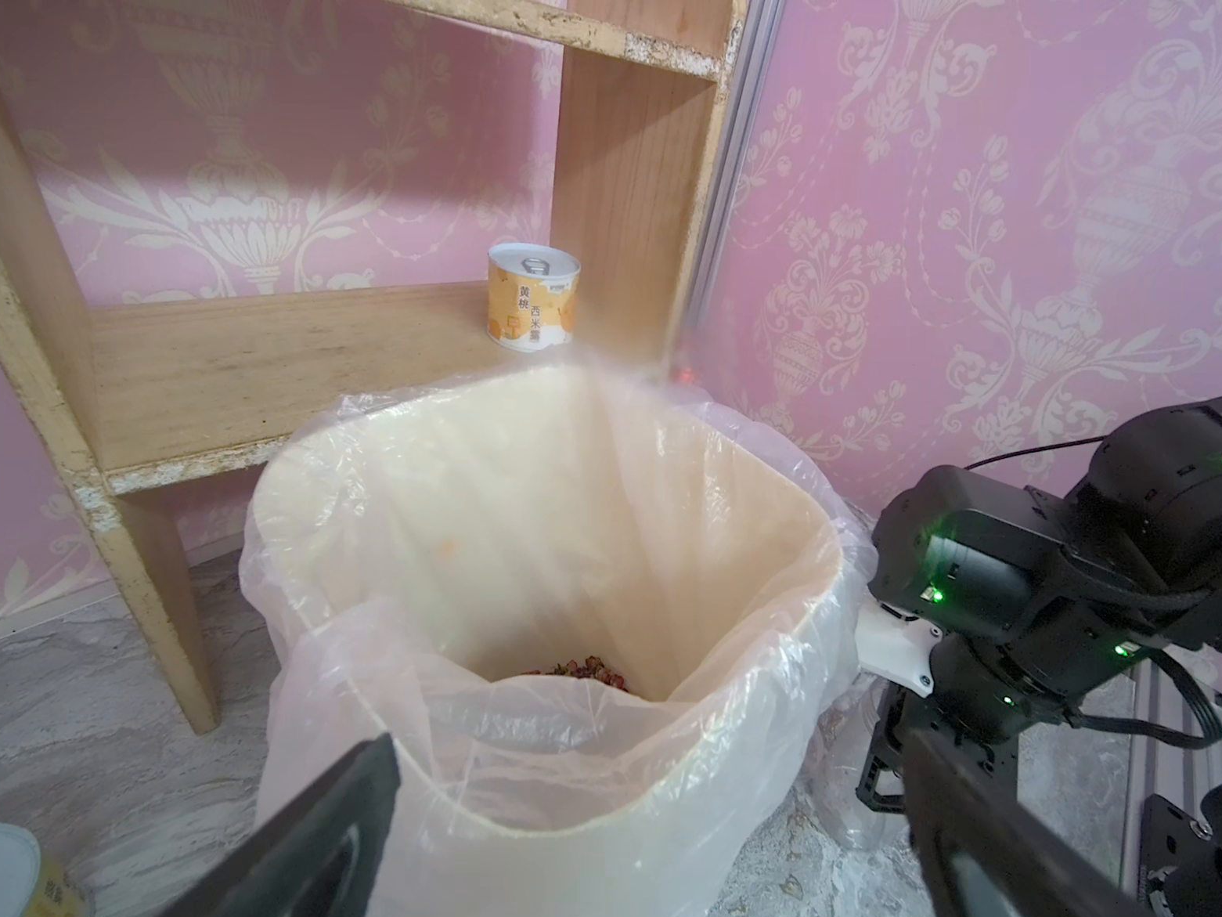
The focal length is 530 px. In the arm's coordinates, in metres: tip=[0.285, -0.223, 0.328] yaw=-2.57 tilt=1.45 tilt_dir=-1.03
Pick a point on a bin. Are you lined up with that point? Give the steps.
Bin: at (520, 504)
Going straight down, the gripper lands at: (598, 909)
Gap right in the image ≈ -0.059 m
Gap up in the image ≈ 0.220 m
Image right, in the arm's axes = (cos(yaw), sin(yaw)) = (cos(-2.57), sin(-2.57)) = (-0.841, -0.541)
Image up, in the arm's axes = (-sin(yaw), cos(yaw)) = (0.541, -0.841)
Move = gap right × image right + gap up × image up = -0.059 × (-0.841, -0.541) + 0.220 × (0.541, -0.841) = (0.169, -0.153) m
Target = tip + move = (0.285, -0.223) + (0.169, -0.153) = (0.454, -0.376) m
Length of the move = √(0.169² + (-0.153)²) = 0.228 m
Lined up (within 0.02 m)? 0.228 ≥ 0.02, so no
